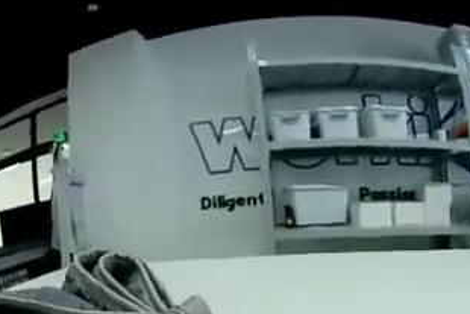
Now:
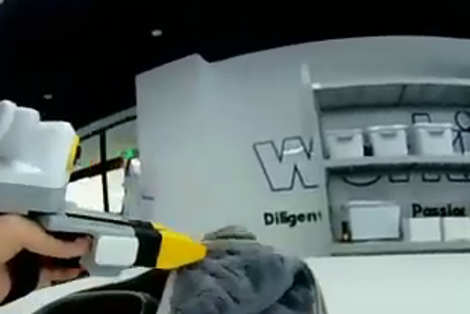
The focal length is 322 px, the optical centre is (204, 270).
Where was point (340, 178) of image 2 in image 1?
[282, 160]
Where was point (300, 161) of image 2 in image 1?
[241, 142]
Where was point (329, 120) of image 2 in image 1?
[274, 100]
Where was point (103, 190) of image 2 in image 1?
[33, 177]
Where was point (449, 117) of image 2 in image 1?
[402, 100]
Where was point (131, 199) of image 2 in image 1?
[59, 186]
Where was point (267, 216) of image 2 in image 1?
[204, 200]
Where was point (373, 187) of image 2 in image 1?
[318, 169]
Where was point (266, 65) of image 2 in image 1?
[207, 43]
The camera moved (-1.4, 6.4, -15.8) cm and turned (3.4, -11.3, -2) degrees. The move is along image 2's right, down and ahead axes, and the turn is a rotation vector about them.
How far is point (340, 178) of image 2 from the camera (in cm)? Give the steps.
Same point in image 1: (282, 160)
Lens distortion: too large to triangulate
Depth by eye ~ 241.1 cm
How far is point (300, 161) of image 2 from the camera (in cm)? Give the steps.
Same point in image 1: (241, 142)
Lens distortion: too large to triangulate
Depth by eye ~ 253.9 cm
